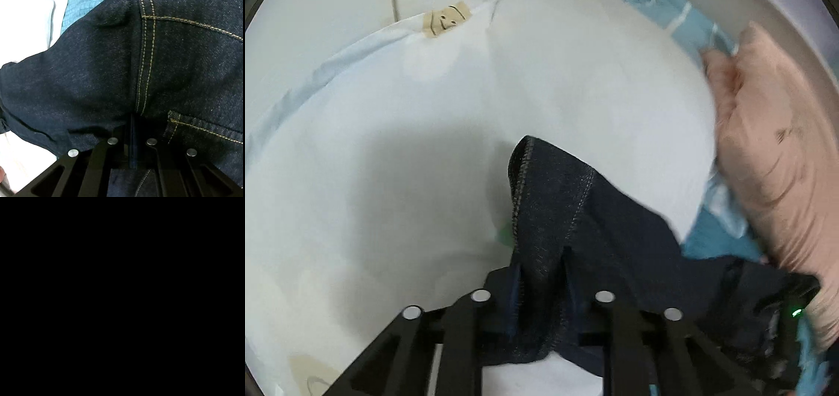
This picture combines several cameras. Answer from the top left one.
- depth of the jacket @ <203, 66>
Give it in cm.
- 7.1 cm.
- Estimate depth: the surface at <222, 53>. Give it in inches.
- 2.4 in.
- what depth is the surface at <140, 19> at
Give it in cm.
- 8.4 cm.
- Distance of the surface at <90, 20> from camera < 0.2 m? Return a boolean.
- True
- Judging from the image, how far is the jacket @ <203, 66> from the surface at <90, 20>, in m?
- 0.102 m.
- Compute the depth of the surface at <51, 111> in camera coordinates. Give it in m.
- 0.141 m.
